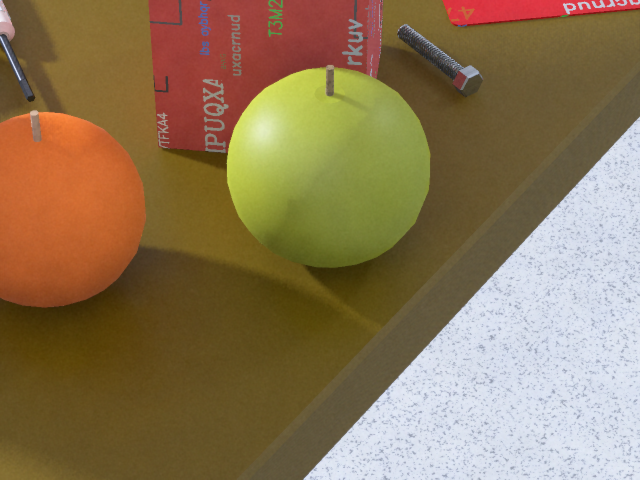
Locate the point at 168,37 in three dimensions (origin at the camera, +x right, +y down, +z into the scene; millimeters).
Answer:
(-50, -66, 600)

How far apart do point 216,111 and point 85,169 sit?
0.085 metres

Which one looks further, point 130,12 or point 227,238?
point 130,12

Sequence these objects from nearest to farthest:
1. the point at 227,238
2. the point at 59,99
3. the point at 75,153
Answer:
1. the point at 75,153
2. the point at 227,238
3. the point at 59,99

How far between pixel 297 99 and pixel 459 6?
154mm

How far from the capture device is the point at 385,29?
0.686 metres

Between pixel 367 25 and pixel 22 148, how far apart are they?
119mm

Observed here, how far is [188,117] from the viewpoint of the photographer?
0.622m

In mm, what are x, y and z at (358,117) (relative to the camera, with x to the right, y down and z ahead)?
(12, -37, 555)

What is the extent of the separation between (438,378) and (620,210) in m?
0.296

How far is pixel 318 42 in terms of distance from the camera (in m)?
0.595

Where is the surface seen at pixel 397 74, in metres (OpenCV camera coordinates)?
(0.028, -0.060, 0.665)

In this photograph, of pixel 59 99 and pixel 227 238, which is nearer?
pixel 227 238

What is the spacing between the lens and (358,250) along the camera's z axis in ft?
1.853

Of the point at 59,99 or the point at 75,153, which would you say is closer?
the point at 75,153

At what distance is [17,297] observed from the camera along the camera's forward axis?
554 mm

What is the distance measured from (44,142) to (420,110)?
0.516 feet

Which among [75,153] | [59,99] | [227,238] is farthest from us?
[59,99]

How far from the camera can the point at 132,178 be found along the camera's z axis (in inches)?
21.99

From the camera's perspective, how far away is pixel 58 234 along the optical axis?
21.23 inches

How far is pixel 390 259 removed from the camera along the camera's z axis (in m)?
0.594

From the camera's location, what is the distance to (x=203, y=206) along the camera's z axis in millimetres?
612

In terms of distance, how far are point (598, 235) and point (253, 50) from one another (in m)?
1.217
